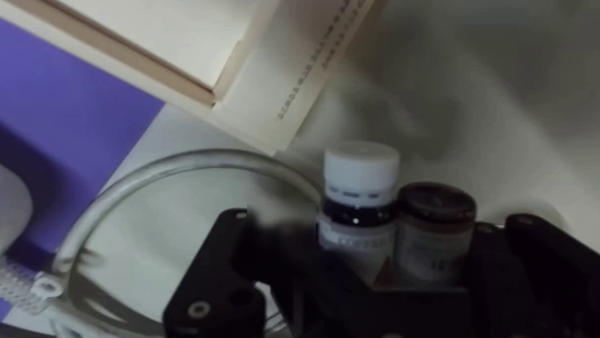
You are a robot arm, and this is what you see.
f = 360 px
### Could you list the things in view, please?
There are two small capped bottles, a black gripper, a pale ring-shaped object, a light-coloured frame or box with printed markings beside it, and a purple surface.

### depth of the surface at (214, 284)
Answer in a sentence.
The depth is 9.5 centimetres.

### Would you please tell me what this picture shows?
A black gripper is at two small bottles, with a pale ring-shaped object, a purple surface and a light-coloured frame or box nearby.

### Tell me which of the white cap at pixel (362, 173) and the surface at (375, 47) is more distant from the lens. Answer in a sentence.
The surface at (375, 47) is the farther one.

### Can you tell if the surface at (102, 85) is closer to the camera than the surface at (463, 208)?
No.

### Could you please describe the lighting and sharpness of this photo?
Dim and rather blurry.

